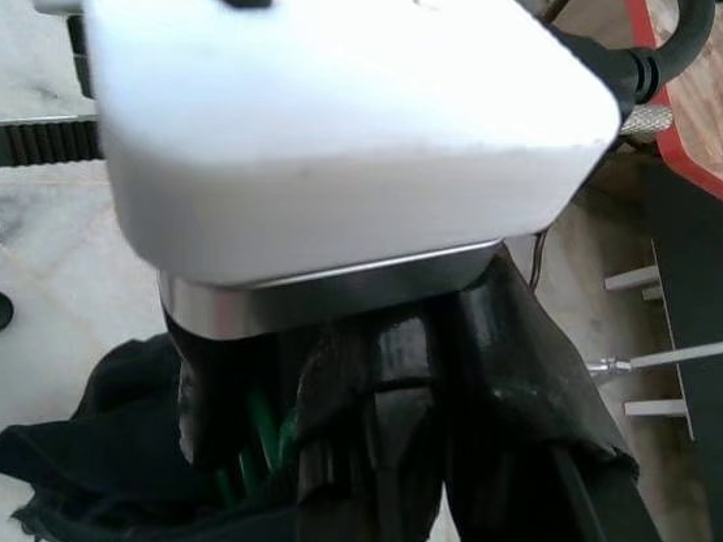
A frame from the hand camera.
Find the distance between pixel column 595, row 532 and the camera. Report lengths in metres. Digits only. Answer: 0.064
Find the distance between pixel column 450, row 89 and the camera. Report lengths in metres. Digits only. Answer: 0.063
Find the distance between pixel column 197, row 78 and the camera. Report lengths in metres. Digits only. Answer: 0.054
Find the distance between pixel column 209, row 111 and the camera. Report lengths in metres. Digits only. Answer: 0.053
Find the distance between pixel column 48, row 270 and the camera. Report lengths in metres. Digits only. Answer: 0.763
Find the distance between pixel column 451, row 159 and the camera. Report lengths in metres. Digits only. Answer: 0.061
